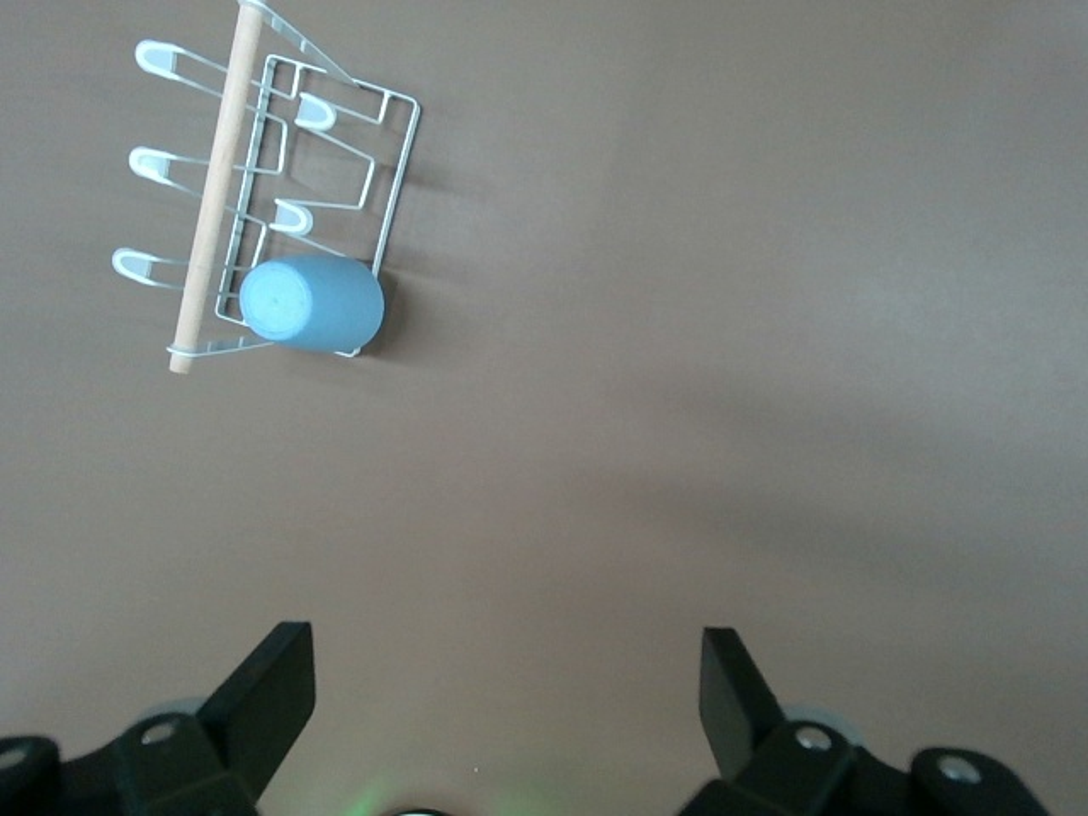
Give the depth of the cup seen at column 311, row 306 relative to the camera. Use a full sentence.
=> Along the camera's viewing axis, the cup seen at column 311, row 306 is 44.2 cm out.
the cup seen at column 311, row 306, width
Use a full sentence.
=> To fit around the cup seen at column 311, row 306, the fingers should spread 6.6 cm.
